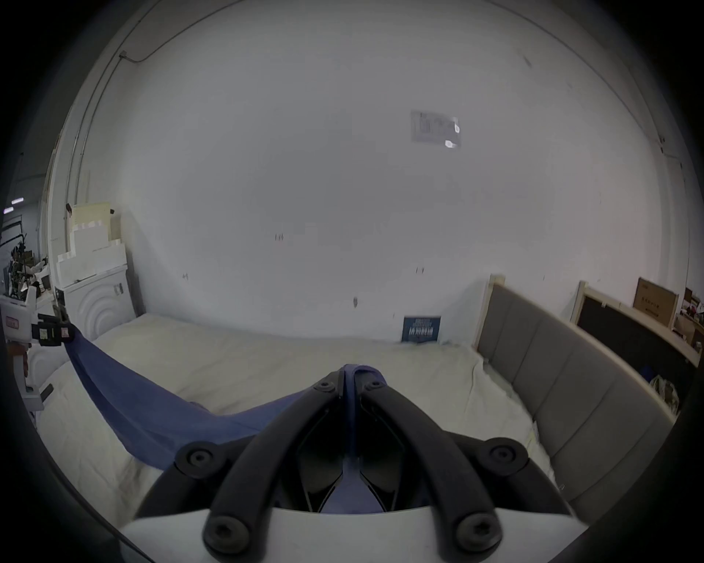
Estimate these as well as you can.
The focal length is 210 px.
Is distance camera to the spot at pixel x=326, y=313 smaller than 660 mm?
nope
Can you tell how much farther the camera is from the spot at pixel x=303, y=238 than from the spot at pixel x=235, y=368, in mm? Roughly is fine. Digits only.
198
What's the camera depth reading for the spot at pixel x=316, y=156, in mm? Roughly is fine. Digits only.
763
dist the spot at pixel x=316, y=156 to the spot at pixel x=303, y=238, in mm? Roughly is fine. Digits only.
357
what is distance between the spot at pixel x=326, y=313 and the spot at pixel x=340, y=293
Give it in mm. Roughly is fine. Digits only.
120
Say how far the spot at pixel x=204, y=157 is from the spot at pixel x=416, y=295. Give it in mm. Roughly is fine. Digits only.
1269
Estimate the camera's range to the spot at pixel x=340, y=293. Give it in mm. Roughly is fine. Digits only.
913
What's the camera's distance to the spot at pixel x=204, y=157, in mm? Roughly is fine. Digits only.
772
